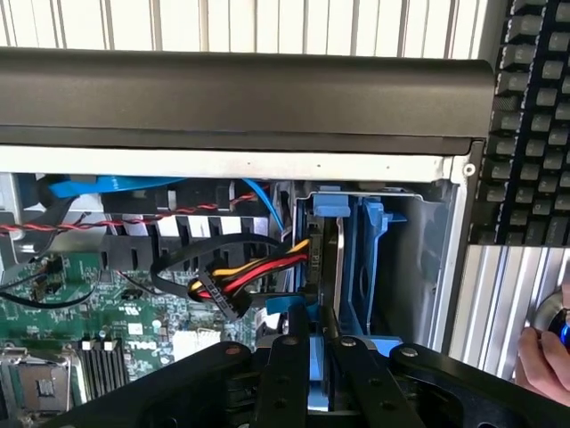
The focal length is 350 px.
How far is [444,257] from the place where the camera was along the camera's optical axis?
0.16 m

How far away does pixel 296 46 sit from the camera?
29.2 centimetres

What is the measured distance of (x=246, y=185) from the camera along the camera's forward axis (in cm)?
21.1

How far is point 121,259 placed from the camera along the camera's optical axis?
0.23 m

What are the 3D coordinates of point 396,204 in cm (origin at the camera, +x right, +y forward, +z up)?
(6.7, 21.0, 0.8)

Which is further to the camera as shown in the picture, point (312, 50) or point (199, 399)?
point (312, 50)

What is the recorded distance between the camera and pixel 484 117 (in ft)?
0.45

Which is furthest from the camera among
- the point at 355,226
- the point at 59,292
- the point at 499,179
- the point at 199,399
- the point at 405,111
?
the point at 59,292

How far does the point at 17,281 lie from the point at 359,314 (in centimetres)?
30.8

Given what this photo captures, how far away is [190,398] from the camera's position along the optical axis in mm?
86

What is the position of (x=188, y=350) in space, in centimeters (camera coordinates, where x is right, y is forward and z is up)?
(-9.2, 33.4, -12.7)

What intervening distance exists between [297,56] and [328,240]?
0.272ft

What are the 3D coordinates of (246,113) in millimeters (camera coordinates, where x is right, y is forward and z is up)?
(-15, 136, 40)

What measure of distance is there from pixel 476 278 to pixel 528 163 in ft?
0.41

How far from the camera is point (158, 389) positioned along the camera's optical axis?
0.08 metres

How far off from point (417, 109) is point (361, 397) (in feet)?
0.35

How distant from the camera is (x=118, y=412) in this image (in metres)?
0.07

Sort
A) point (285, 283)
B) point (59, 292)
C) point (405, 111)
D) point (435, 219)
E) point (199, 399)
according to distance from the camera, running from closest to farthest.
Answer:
point (199, 399), point (405, 111), point (435, 219), point (285, 283), point (59, 292)

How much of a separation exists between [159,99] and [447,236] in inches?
5.33

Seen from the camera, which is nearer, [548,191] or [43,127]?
[43,127]

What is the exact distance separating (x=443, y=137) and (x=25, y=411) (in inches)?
18.13

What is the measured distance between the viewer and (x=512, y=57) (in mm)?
259
